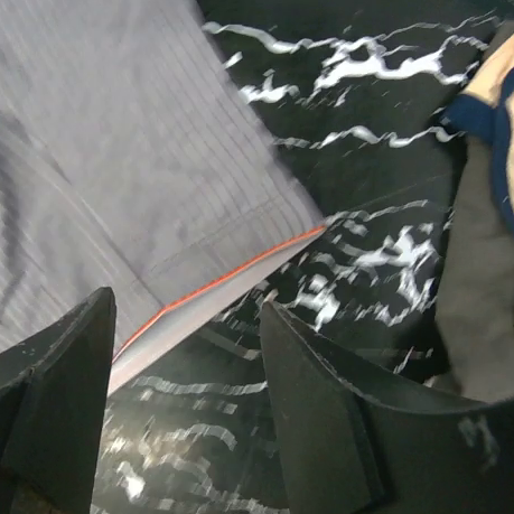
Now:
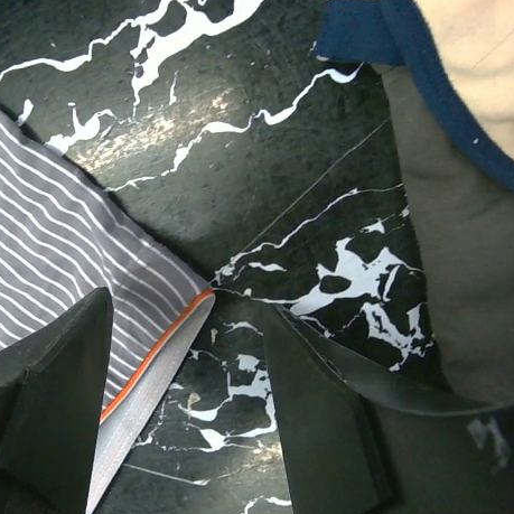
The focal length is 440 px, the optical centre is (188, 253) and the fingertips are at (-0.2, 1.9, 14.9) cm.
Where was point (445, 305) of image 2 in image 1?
[450, 283]
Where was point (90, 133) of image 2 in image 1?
[273, 97]
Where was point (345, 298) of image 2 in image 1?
[394, 261]
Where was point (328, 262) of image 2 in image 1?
[394, 236]
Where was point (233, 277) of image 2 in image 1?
[334, 224]
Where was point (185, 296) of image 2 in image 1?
[302, 227]
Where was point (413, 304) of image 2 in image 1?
[431, 276]
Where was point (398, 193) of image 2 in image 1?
[448, 211]
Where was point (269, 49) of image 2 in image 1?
[410, 101]
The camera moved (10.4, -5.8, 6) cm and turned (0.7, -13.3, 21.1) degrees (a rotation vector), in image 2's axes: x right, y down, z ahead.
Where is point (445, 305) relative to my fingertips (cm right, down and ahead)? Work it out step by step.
In image 1: (450, 283)
Lens distortion: small
Corrected for the turn = (450, 283) rotated by (-0.7, 13.3, -21.1) degrees = (604, 158)
Disparity in x = 604 - 445 = 159 px
Pixels from centre = 604 - 188 = 416 px
Depth = (focal length * move right - pixels from centre * move ahead) / disparity = (440 * 10.4 - 416 * 6) / 159 = (4576 - 2496) / 159 = 2080 / 159 = 13.1 cm
Right of the camera = (x - centre x) * depth / focal length = (445 - 188) * 13.1 / 440 = 7.7 cm
Down from the camera = (y - centre y) * depth / focal length = (305 - 253) * 13.1 / 440 = 1.5 cm
Offset = (right, down, depth) - fingertips = (7.7, 1.5, 13.1) - (-0.2, 1.9, 14.9) = (7.9, -0.4, -1.8) cm
Would the fingertips close on that exact spot? no
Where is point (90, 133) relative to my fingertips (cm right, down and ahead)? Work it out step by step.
In image 1: (273, 97)
Lens distortion: small
Corrected for the turn = (273, 97) rotated by (-0.7, 13.3, -21.1) degrees = (316, 54)
Disparity in x = 316 - 90 = 226 px
Pixels from centre = 316 - 188 = 128 px
Depth = (focal length * move right - pixels from centre * move ahead) / disparity = (440 * 10.4 - 128 * 6) / 226 = (4576 - 768) / 226 = 3808 / 226 = 16.8 cm
Right of the camera = (x - centre x) * depth / focal length = (90 - 188) * 16.8 / 440 = -3.7 cm
Down from the camera = (y - centre y) * depth / focal length = (133 - 253) * 16.8 / 440 = -4.6 cm
Offset = (right, down, depth) - fingertips = (-3.7, -4.6, 16.8) - (-0.2, 1.9, 14.9) = (-3.5, -6.5, 1.9) cm
Would the fingertips close on that exact spot? no
